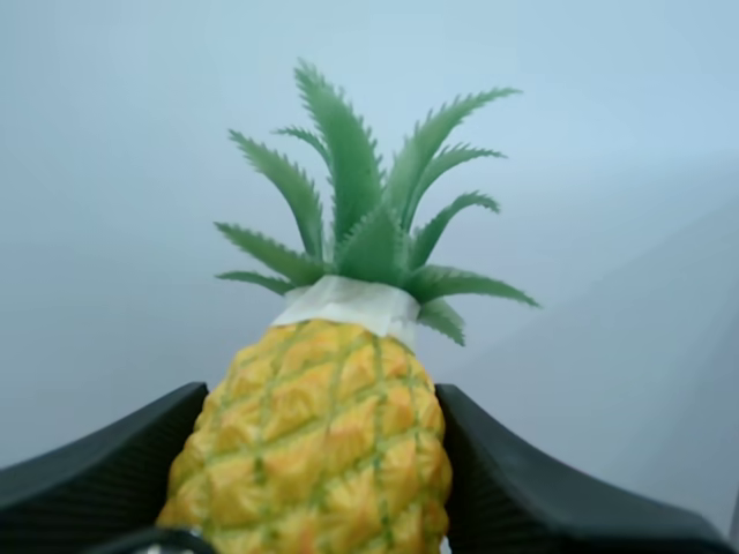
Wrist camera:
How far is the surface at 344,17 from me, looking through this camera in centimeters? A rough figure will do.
Around 33 centimetres.
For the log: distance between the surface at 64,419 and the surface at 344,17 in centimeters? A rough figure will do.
About 40 centimetres.
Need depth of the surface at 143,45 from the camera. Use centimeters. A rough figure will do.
Maybe 33 centimetres.
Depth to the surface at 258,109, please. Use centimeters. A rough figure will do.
Looks like 34 centimetres.
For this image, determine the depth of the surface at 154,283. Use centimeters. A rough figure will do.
Somewhere near 36 centimetres.
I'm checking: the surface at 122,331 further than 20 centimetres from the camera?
Yes.
